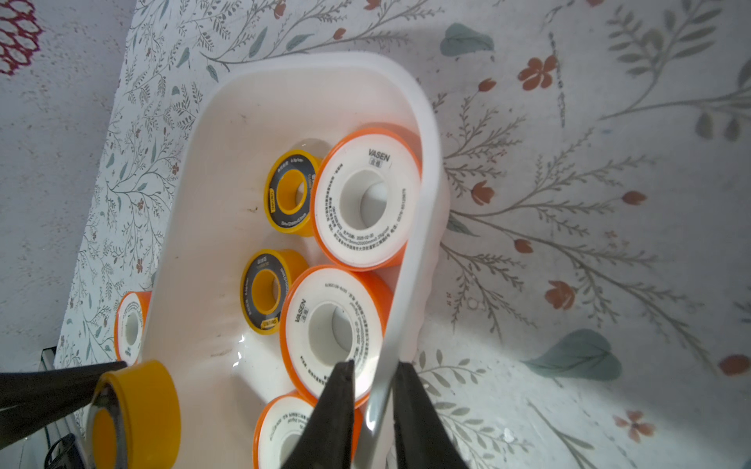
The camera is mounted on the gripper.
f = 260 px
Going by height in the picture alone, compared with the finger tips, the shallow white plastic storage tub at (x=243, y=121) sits higher.
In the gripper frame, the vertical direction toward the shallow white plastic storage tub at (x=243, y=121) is up.
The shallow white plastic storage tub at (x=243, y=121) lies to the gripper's left.
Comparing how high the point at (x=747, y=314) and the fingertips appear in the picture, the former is higher.
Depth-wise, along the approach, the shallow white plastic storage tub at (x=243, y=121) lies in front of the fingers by 0.12 m.
